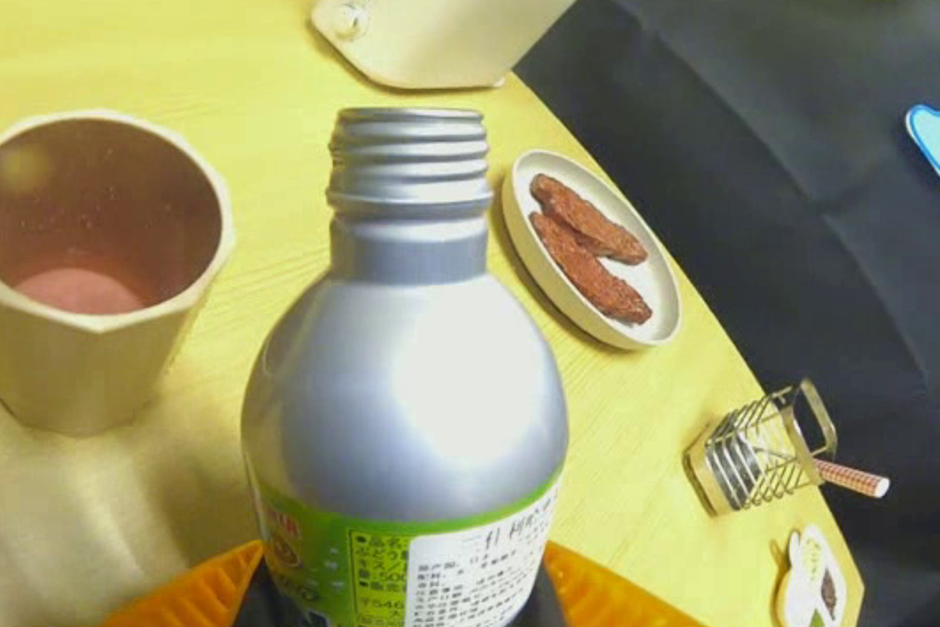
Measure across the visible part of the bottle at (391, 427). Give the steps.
Real size ≈ 5.6 cm
Endpoints: (241, 427), (567, 427)
Apparent size = 567 − 241 = 326 px
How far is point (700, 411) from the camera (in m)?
0.42
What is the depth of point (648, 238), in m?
0.49
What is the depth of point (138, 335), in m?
0.15
